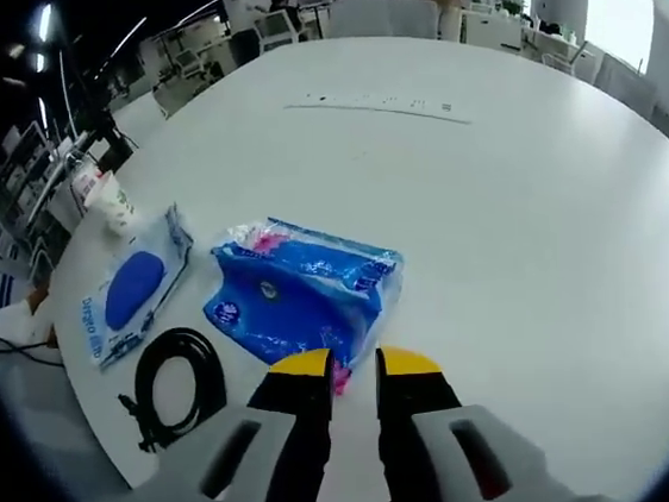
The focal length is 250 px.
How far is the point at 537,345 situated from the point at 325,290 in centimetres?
15.8

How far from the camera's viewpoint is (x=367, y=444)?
0.12 meters

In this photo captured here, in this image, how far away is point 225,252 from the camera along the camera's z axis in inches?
7.00

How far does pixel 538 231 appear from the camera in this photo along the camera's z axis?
6.74 inches

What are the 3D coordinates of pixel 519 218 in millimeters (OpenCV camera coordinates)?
(168, -28, 182)

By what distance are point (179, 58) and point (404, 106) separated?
5239mm

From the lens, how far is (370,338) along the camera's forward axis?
14.8cm

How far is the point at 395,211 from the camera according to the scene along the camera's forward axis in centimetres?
21.2

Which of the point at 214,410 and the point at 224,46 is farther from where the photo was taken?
the point at 224,46

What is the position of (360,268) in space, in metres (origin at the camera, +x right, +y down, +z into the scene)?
(0.017, 0.011, 0.163)

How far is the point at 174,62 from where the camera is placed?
3022mm

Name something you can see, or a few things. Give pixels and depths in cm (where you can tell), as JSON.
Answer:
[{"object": "small bottle", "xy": [83, 181]}, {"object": "blue tissue pack", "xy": [305, 294], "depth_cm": 16.4}, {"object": "counter", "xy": [526, 198], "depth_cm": 19.1}, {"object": "flat wet-wipe packet", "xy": [131, 294]}, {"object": "paper cup", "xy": [116, 207]}, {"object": "coiled black cable", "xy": [175, 381]}]

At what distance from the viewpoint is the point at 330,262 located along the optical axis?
171mm

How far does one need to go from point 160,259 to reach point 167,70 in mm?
5483

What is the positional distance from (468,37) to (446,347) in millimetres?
3119

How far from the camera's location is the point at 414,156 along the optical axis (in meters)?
0.25

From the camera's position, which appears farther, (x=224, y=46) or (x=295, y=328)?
(x=224, y=46)

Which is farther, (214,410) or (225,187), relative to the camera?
(225,187)
